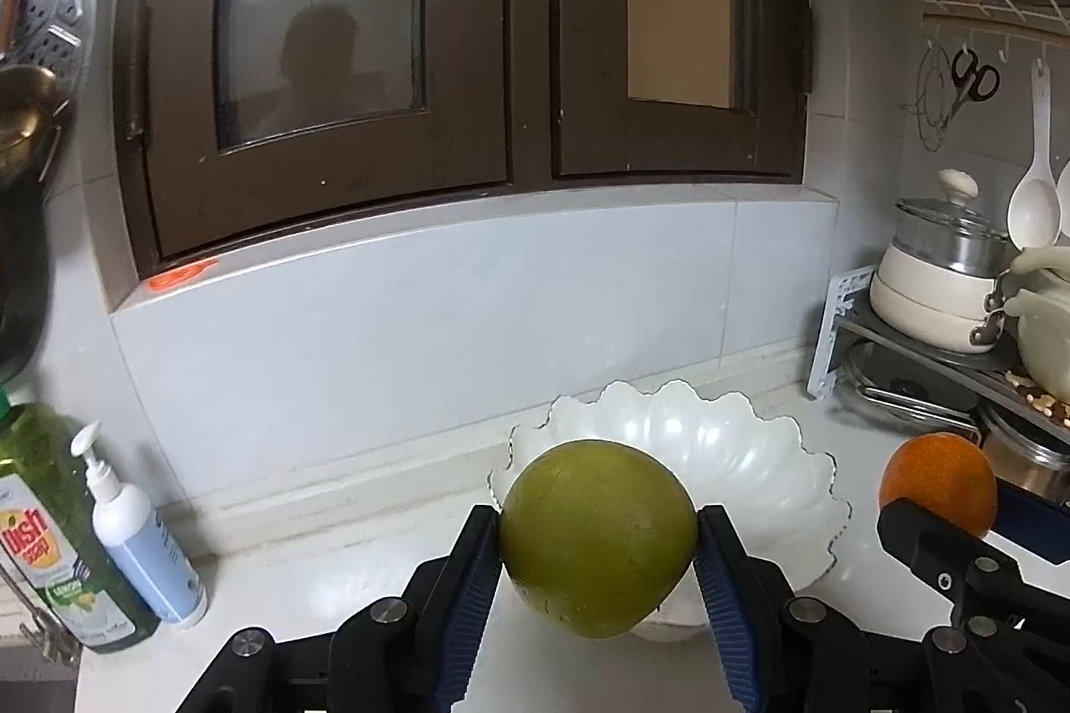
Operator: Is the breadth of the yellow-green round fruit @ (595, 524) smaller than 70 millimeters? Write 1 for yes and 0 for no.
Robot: 1
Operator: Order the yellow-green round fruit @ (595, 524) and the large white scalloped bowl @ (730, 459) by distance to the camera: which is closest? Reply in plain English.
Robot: It looks like the yellow-green round fruit is nearer.
